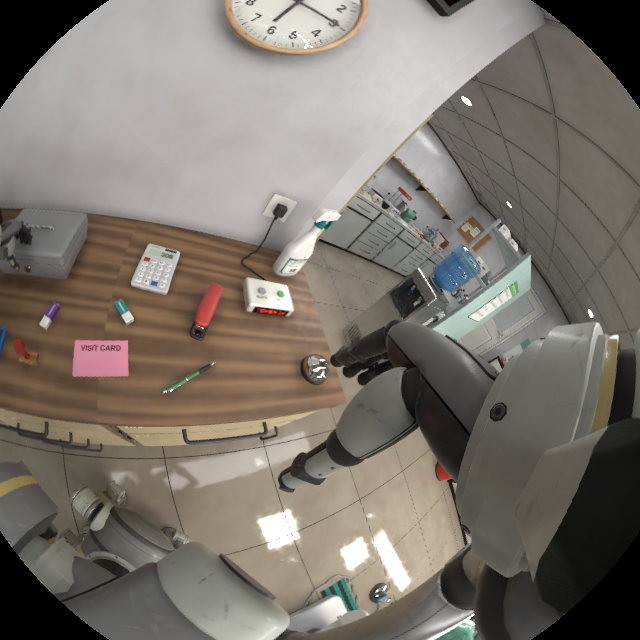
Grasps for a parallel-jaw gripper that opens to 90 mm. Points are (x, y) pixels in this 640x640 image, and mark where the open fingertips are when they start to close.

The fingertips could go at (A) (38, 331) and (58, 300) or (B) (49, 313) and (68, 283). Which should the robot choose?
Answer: A

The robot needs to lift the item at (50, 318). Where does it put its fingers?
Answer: [[39, 331], [60, 301]]

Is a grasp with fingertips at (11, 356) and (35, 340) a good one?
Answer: Yes

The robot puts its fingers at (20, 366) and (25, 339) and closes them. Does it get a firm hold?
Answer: Yes

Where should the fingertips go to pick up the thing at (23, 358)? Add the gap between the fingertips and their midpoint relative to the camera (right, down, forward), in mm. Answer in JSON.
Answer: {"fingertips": [[22, 367], [24, 338]], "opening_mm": 58, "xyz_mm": [-538, 60, 155]}

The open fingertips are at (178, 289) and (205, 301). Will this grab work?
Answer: No

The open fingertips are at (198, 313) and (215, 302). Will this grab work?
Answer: No

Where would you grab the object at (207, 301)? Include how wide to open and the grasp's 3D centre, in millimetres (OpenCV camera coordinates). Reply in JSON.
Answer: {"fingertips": [[196, 303], [218, 312]], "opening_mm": 56, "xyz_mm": [-261, -28, 491]}

